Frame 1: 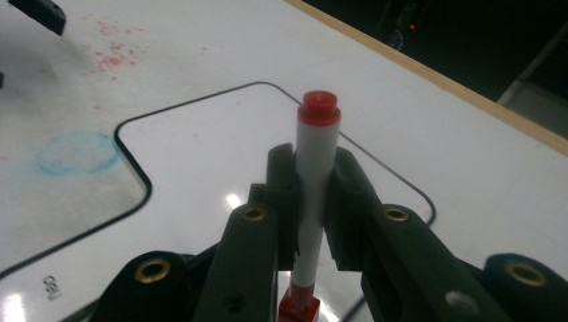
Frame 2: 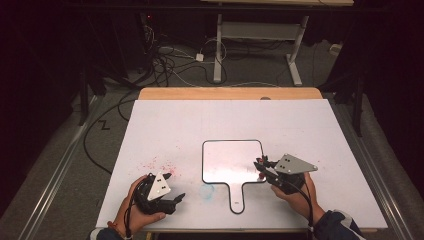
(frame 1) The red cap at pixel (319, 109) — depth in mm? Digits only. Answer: 76
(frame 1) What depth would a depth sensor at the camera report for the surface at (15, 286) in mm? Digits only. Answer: 134
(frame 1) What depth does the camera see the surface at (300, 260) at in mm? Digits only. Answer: 102
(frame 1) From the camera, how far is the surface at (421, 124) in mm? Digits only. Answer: 307
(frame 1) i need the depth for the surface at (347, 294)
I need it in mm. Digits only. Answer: 160
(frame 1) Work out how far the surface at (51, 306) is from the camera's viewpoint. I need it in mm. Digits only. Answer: 131
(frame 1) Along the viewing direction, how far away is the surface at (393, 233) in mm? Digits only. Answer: 63
